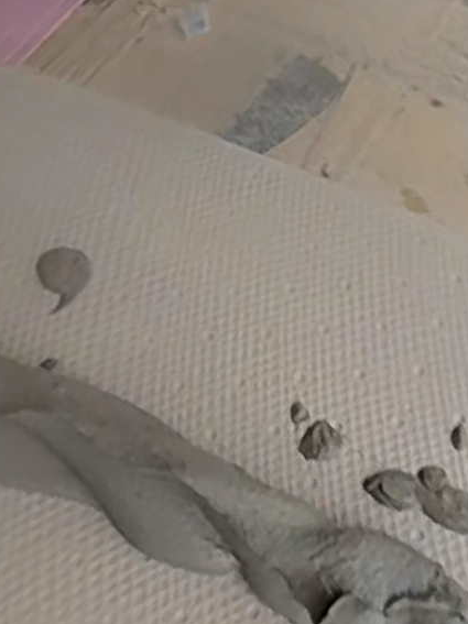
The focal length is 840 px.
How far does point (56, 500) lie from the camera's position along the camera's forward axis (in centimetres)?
76.0

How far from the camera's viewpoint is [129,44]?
1618mm

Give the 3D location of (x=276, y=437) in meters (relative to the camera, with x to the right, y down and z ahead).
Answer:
(0.040, 0.112, 0.783)

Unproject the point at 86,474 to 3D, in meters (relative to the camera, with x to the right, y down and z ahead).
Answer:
(-0.122, 0.132, 0.724)

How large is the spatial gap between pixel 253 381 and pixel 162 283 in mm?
145

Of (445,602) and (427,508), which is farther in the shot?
(427,508)

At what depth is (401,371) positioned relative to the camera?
0.811 m

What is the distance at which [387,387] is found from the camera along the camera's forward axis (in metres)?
0.803

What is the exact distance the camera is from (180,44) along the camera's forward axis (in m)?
1.605

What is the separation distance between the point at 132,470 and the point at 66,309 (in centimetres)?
22.2

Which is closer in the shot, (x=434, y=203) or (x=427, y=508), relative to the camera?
(x=427, y=508)

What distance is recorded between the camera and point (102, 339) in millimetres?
840

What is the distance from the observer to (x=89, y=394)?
29.45 inches

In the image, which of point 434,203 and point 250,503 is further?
point 434,203

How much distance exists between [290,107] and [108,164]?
2.174 ft

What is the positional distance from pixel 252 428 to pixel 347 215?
267 mm

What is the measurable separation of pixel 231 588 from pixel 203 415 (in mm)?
152

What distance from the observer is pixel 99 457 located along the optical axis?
0.707 meters

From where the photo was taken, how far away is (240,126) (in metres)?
1.502

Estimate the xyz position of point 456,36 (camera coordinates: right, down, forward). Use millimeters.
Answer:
(454, -560, 1631)

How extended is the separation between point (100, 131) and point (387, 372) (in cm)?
43.6

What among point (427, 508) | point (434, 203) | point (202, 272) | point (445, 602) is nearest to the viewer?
point (445, 602)

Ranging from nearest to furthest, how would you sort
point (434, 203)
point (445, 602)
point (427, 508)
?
point (445, 602) < point (427, 508) < point (434, 203)
